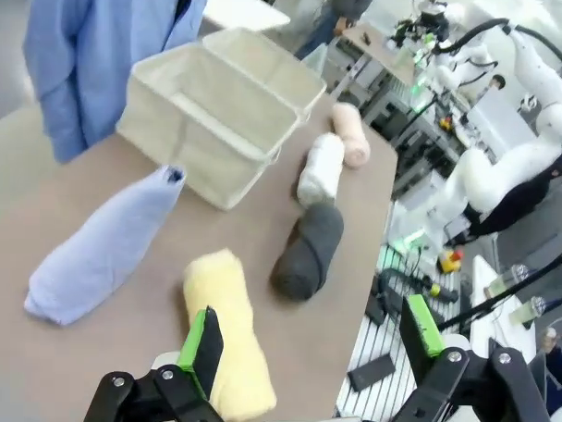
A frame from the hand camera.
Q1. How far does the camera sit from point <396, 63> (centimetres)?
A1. 224.8 cm

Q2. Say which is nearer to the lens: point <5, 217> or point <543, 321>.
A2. point <5, 217>

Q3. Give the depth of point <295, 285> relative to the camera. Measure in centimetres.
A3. 51.8 cm

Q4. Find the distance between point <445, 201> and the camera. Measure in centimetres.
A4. 96.5 cm

